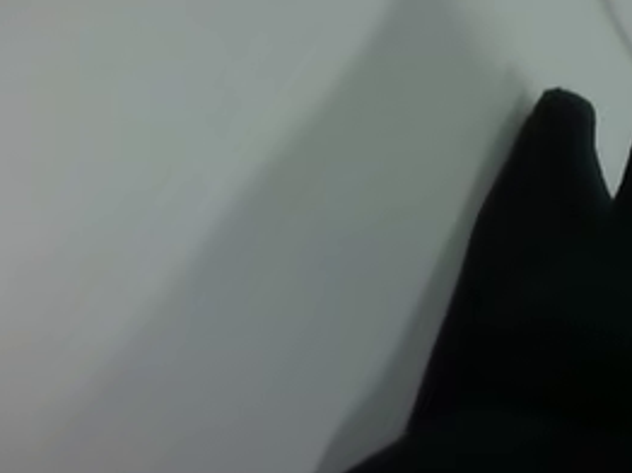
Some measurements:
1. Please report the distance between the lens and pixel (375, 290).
approx. 236 mm
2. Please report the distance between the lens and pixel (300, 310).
approx. 218 mm
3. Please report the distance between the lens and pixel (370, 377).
approx. 226 mm
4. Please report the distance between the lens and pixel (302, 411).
approx. 210 mm
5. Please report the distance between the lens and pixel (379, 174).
approx. 250 mm
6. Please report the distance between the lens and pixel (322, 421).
approx. 213 mm
